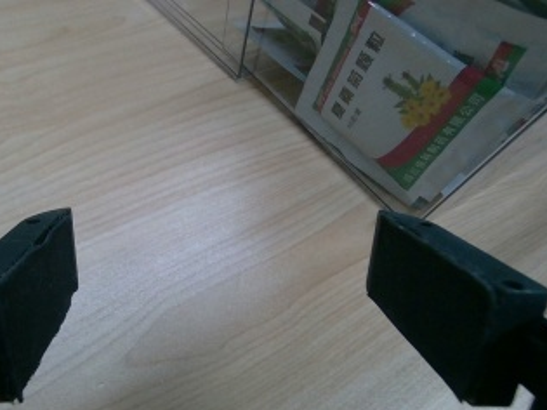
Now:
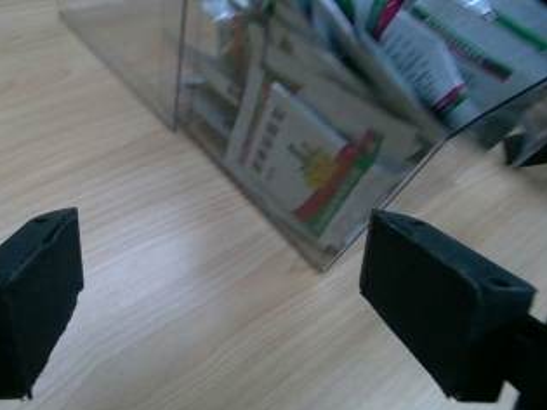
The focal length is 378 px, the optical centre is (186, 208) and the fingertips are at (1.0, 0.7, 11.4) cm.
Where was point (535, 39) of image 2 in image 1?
out of view
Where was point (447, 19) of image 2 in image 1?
out of view
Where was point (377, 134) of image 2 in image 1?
[514, 49]
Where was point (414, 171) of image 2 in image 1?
out of view
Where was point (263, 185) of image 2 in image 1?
[342, 131]
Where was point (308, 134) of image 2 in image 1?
[413, 61]
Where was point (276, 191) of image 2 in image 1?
[360, 137]
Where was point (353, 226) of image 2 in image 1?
[456, 174]
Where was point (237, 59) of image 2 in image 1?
out of view
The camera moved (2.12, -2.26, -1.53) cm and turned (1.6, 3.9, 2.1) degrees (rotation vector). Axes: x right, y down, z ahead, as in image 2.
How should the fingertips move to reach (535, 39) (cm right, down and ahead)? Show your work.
In image 1: out of view, so can't triangulate
Depth by eye ~ 18.4 cm
Right of the camera = (x - centre x) * depth / focal length = (535 - 186) * 18.4 / 378 = 17.0 cm
Down from the camera = (y - centre y) * depth / focal length = (39 - 208) * 18.4 / 378 = -8.2 cm
From the fingertips = (right, down, depth) - fingertips = (17.0, -8.2, 18.4) - (1.0, 0.7, 11.4) = (16.0, -8.9, 7.0) cm
Between the fingers? no
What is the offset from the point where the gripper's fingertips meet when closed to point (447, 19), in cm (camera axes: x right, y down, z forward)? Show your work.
In image 1: out of view, so can't triangulate
Depth by eye ~ 17.9 cm
Right of the camera ~ 12.5 cm
Down from the camera ~ -9.1 cm
From the fingertips = (right, down, depth) - fingertips = (12.5, -9.1, 17.9) - (1.0, 0.7, 11.4) = (11.5, -9.8, 6.5) cm
Between the fingers? no
